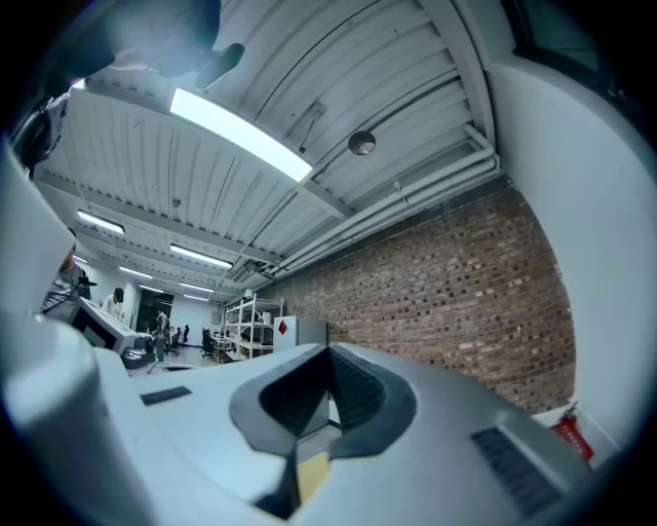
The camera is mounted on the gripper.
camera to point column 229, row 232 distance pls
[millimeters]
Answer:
Roughly 2287 millimeters.
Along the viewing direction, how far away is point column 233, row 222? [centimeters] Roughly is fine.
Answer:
Roughly 208 centimeters.
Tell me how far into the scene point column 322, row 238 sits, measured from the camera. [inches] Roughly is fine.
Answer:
Roughly 79 inches.
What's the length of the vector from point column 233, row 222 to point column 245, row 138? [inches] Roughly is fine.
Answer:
Roughly 62 inches.
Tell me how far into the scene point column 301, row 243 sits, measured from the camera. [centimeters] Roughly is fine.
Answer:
Roughly 276 centimeters.
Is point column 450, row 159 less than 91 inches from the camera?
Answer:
Yes.
